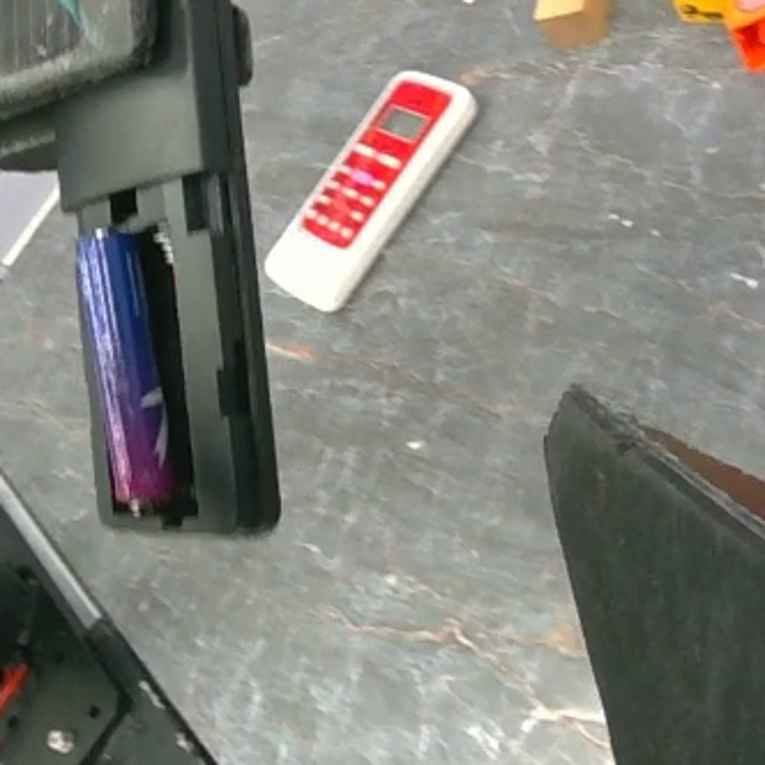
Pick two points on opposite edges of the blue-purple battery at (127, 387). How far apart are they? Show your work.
Real size ≈ 4.5 cm
Endpoints: (100, 230), (148, 509)
Size in pixels = √((148 − 100)² + (509 − 230)²) = 283 px
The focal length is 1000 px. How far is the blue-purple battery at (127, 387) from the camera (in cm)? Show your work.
Depth = focal length × real size ÷ size in pixels = 1000 × 4.5 ÷ 283 = 15.9 cm
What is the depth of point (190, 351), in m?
0.153
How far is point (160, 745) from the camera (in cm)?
44.5
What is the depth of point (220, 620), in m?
0.458
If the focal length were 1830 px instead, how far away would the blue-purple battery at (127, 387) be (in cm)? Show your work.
Depth = focal length × real size ÷ size in pixels = 1830 × 4.5 ÷ 283 = 29.1 cm
